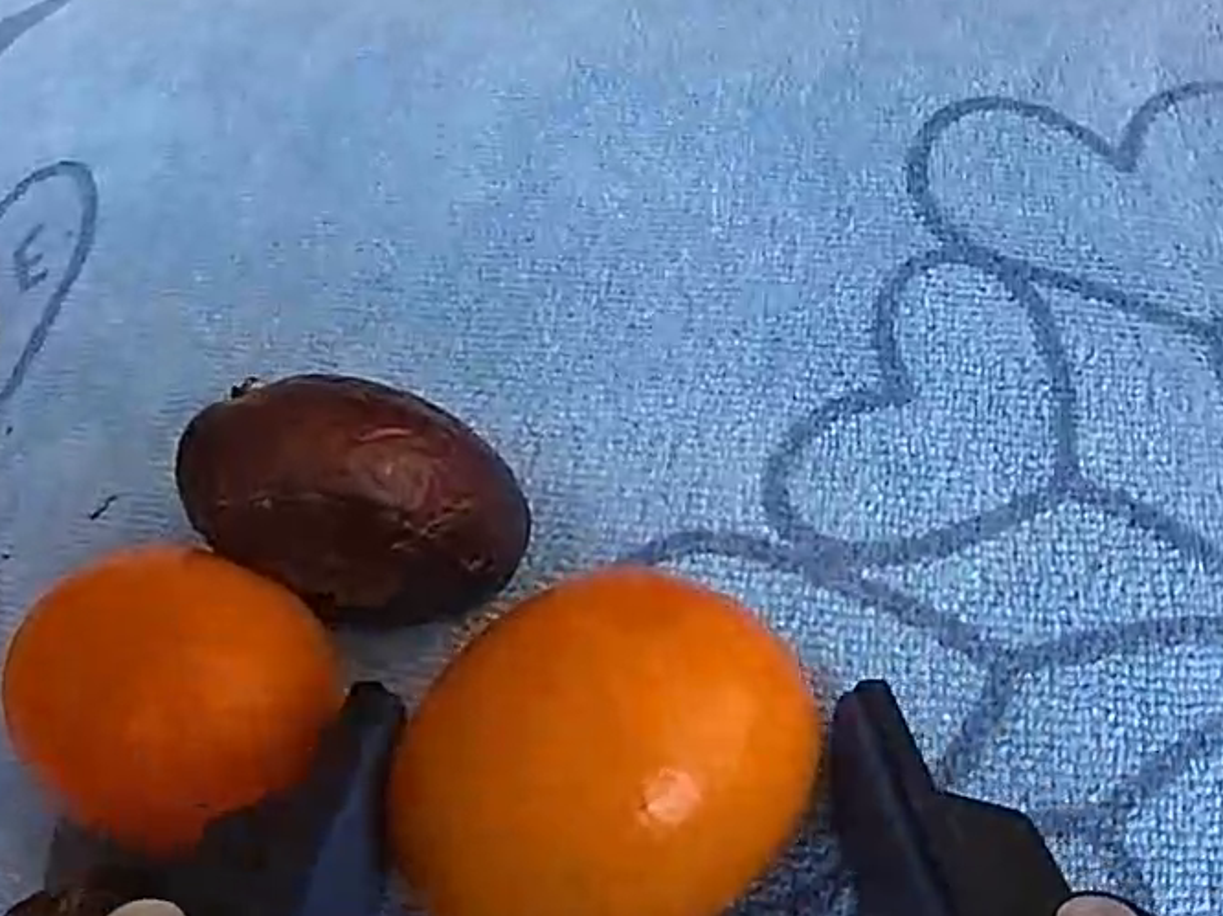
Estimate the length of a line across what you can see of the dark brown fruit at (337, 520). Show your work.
True size: about 2.7 cm
Opposite edges: (293, 591), (418, 394)
Apparent size = sqrt((418 - 293)^2 + (591 - 394)^2) = 233 px
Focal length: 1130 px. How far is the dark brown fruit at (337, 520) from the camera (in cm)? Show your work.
Distance from the camera = focal length * true size / apparent size = 1130 * 2.7 / 233 = 13.1 cm
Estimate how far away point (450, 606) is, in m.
0.135
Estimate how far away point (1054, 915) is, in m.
0.077
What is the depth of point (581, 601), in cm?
11.0
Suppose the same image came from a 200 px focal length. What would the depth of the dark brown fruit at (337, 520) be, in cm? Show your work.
Distance from the camera = focal length * true size / apparent size = 200 * 2.7 / 233 = 2.3 cm
